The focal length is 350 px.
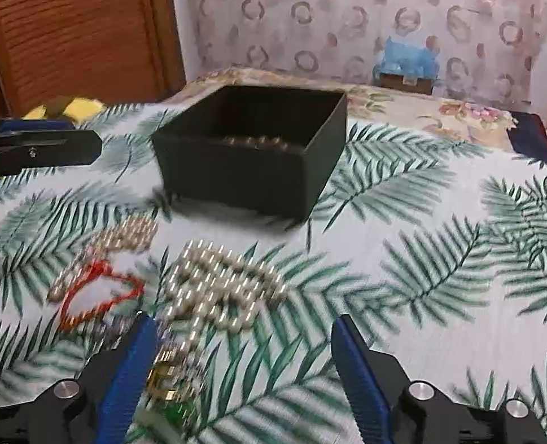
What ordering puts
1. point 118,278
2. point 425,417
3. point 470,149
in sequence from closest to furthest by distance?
point 425,417 → point 118,278 → point 470,149

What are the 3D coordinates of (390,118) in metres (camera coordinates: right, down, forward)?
(0.403, -0.351, 1.103)

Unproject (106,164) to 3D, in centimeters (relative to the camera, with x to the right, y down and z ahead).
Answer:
(-18.3, -6.5, 34.9)

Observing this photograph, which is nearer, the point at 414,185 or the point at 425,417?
the point at 425,417

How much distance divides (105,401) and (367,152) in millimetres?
307

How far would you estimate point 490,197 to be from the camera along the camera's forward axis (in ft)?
0.851

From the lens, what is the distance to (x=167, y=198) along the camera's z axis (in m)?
0.285

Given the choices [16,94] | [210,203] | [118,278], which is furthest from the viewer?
[16,94]

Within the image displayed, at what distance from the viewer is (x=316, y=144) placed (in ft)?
0.763

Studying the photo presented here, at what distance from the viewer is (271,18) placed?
192.2cm

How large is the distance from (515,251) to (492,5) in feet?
6.595

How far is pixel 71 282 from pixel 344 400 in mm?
191

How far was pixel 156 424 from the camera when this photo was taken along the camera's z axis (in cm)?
13.8

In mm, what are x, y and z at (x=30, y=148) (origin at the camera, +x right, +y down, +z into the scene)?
(-109, -35, 127)

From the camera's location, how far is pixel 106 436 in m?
0.061

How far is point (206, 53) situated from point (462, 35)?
1.681 meters

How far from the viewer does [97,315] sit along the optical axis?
0.188 m

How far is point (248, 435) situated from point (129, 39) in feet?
4.530

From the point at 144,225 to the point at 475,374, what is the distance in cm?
24.1

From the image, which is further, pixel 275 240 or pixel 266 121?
pixel 266 121

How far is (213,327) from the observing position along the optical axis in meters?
0.184

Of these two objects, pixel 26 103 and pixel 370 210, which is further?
pixel 26 103

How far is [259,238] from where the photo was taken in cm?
23.8
